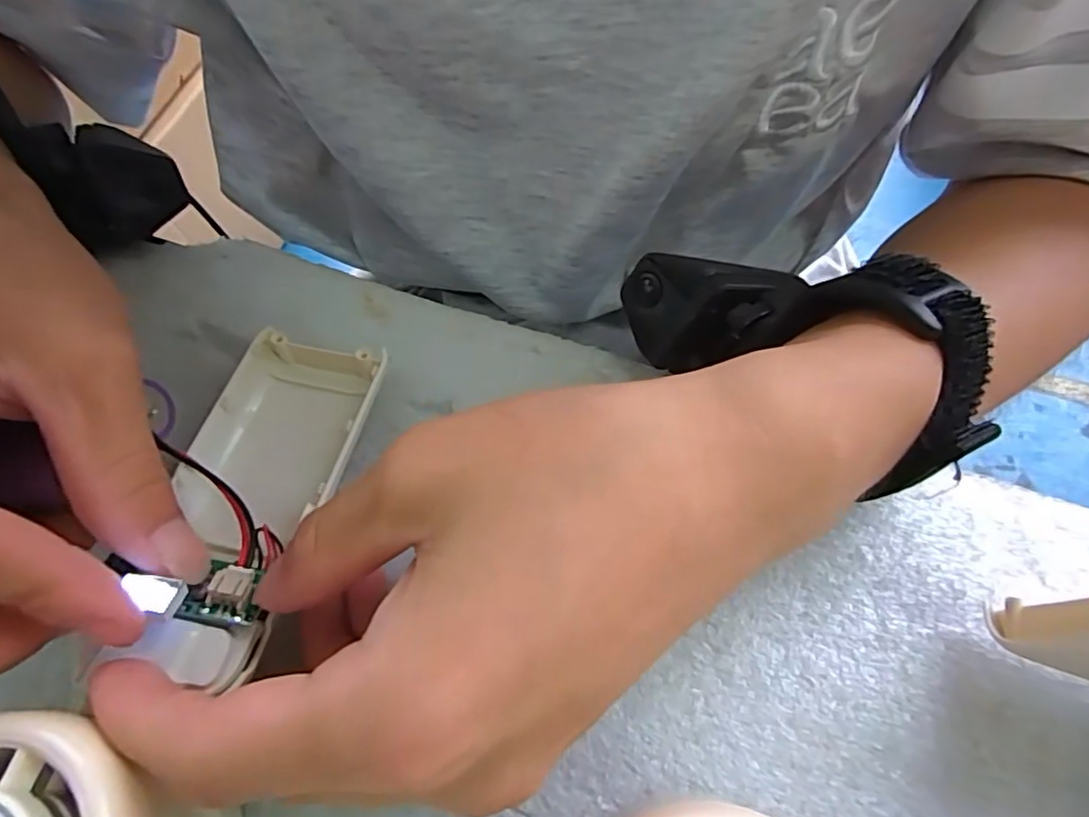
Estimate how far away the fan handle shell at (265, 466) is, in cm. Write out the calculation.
Edges: (321, 347), (173, 681)
Physical size ≈ 10.0 cm
Size in pixels = √((321 - 173)² + (681 - 347)²) = 365 px
Focal length ≈ 590 px
Distance = focal length · physical size / size in pixels = 590 · 10.0 / 365 = 16.2 cm
